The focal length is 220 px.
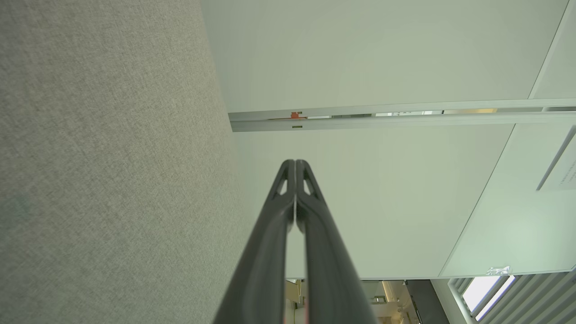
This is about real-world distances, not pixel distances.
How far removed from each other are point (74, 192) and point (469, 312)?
517.3cm

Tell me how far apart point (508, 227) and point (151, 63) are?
148.6 cm

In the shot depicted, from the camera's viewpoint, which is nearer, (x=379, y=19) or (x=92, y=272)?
(x=92, y=272)

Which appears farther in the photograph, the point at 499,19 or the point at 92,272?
the point at 499,19

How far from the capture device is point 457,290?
3.511 metres

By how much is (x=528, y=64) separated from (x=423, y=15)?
0.380 metres

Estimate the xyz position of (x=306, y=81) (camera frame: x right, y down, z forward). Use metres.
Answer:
(0.051, -0.226, 0.675)

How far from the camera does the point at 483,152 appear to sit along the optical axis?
2.595 feet

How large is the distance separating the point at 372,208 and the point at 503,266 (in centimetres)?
95.5

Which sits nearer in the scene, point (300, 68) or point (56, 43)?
point (56, 43)

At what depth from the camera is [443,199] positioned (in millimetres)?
920

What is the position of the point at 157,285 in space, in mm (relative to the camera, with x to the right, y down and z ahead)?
(-128, 126, 201)

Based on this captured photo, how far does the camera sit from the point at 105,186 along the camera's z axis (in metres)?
0.154

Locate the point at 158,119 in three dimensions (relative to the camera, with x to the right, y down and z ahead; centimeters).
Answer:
(-13.0, -3.4, 21.1)

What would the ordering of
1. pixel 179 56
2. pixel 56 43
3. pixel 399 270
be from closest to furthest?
pixel 56 43, pixel 179 56, pixel 399 270

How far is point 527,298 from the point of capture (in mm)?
2436

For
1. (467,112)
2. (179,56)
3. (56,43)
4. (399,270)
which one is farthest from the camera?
(399,270)

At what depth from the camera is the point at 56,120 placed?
0.123 metres

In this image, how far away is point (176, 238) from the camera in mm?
232

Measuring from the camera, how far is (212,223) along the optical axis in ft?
1.034

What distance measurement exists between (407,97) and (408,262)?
37.44 inches

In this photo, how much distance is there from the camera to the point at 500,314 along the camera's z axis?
2768 millimetres

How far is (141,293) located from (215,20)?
0.649 metres
